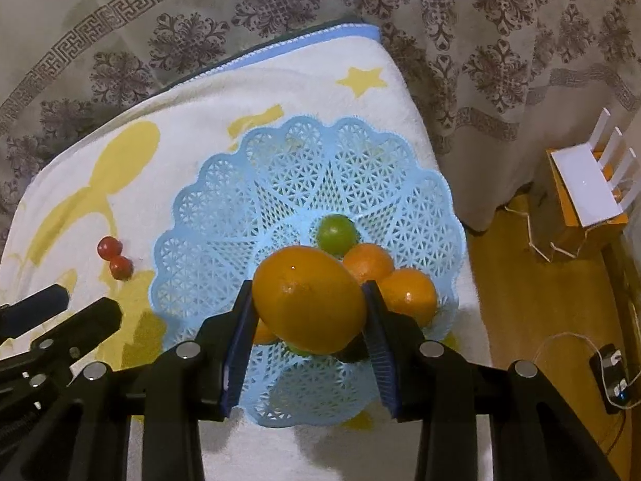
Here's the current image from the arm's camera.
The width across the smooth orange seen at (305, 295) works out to 4.1 cm.
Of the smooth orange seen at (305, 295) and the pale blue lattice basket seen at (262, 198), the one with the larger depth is the pale blue lattice basket.
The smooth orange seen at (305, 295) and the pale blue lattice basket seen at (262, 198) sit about 17.8 cm from each other.
